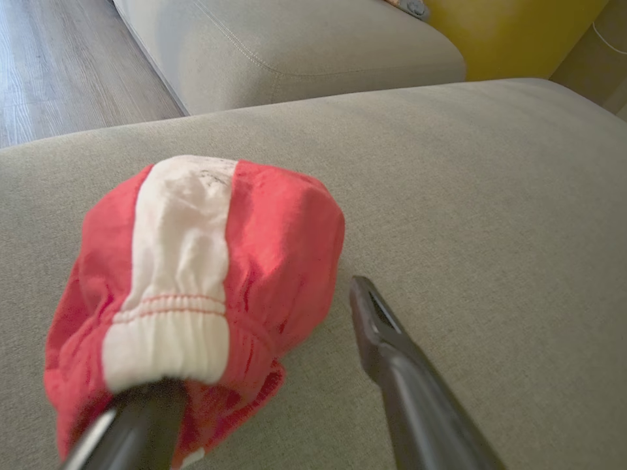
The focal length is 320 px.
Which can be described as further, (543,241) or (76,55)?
(76,55)

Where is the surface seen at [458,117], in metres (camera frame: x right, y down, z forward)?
(0.189, -0.155, 0.446)

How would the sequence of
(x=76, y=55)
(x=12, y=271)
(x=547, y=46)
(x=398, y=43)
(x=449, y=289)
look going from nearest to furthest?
1. (x=12, y=271)
2. (x=449, y=289)
3. (x=398, y=43)
4. (x=547, y=46)
5. (x=76, y=55)

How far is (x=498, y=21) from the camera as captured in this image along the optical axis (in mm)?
708

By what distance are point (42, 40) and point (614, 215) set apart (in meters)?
1.58

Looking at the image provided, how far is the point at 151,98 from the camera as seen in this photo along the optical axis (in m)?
0.94

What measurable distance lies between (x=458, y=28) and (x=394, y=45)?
0.25 metres

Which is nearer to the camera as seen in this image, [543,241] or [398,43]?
[543,241]

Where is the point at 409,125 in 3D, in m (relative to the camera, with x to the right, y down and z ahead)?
(0.113, -0.131, 0.401)

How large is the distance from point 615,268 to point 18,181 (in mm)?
533

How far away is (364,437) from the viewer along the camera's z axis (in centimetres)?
17.5

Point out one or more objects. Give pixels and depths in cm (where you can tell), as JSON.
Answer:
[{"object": "red garment", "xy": [177, 261]}, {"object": "grey-green seat", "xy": [484, 196], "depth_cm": 34.0}]

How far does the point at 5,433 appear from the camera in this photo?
0.14m

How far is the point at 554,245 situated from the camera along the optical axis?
1.043 feet

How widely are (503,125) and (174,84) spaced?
27.75 inches

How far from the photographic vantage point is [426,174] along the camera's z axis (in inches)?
13.47

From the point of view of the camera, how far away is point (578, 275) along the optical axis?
301mm

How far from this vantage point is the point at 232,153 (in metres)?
0.30
